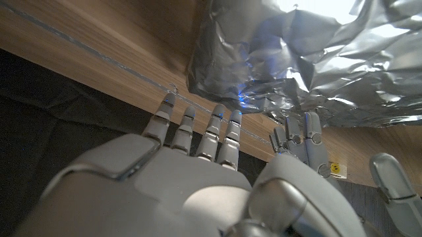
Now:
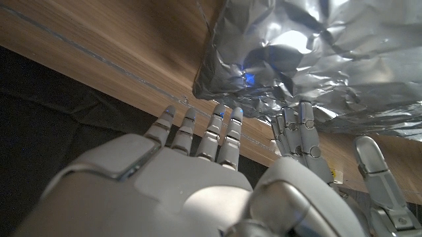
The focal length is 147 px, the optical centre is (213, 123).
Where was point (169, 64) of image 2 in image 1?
[150, 42]
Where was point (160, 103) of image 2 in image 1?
[148, 95]
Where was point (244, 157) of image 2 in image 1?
[241, 152]
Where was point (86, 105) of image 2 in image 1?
[66, 98]
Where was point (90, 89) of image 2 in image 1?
[70, 80]
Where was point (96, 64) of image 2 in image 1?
[66, 47]
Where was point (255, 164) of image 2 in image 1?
[252, 158]
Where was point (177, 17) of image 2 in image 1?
out of view
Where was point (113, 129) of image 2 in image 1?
[97, 125]
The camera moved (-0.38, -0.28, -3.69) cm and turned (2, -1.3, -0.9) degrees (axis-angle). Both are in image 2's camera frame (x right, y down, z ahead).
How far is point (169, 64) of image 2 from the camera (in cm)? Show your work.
In image 1: (150, 42)
Lens distortion: small, but non-square pixels can throw off triangulation
Depth by eye ≈ 20.3 cm
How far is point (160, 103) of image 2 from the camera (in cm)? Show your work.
In image 1: (148, 95)
Lens distortion: small
Without the rotation = (148, 95) rotated by (-2, 1.3, 0.9) degrees = (153, 100)
Disparity in x = 153 - 160 = -7 px, too small to triangulate
Depth by eye ≈ 38.0 cm
